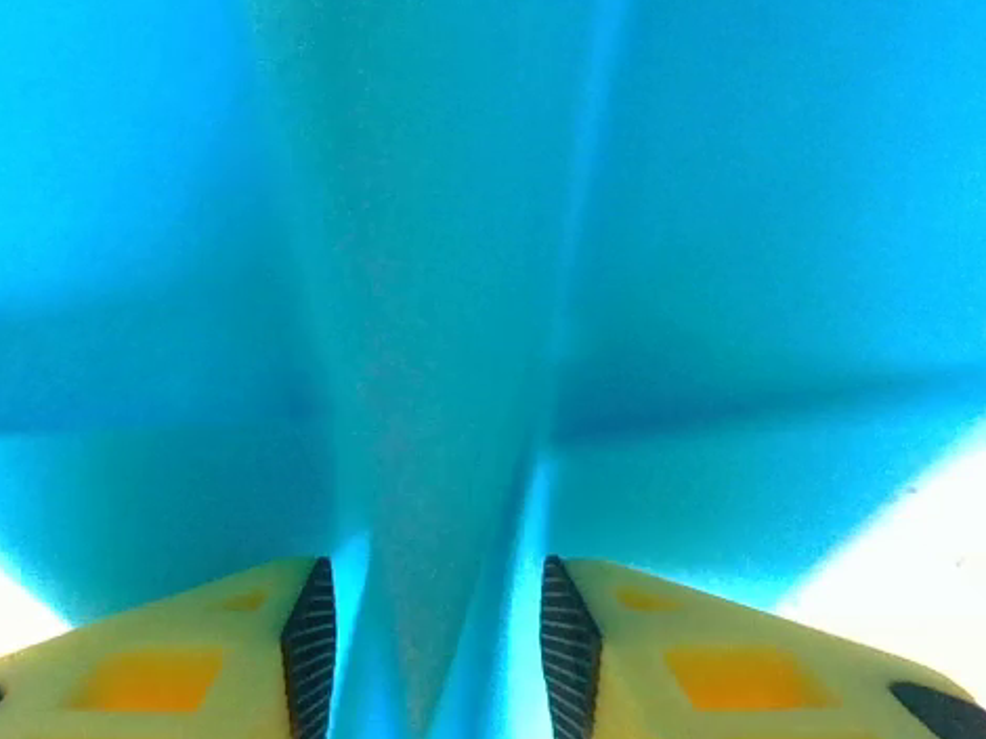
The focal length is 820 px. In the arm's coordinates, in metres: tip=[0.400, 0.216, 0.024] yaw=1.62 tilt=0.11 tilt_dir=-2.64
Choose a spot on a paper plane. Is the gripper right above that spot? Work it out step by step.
Paper plane: pixel (424, 93)
Spot straight below the gripper: (443, 529)
Gap right in the image ≈ -0.001 m
Gap up in the image ≈ 0.054 m
Image right, in the arm's axes = (cos(yaw), sin(yaw)) = (cos(1.62), sin(1.62)) = (-0.049, 0.999)
Image up, in the arm's axes = (-sin(yaw), cos(yaw)) = (-0.999, -0.049)
Move = gap right · image right + gap up · image up = -0.001 · (-0.049, 0.999) + 0.054 · (-0.999, -0.049) = (-0.054, -0.004) m
New position = tip + move = (0.400, 0.216) + (-0.054, -0.004) = (0.346, 0.212) m
Distance to move = √((-0.054)² + (-0.004)²) = 0.054 m
Lined up (within 0.02 m)? 0.054 ≥ 0.02, so no
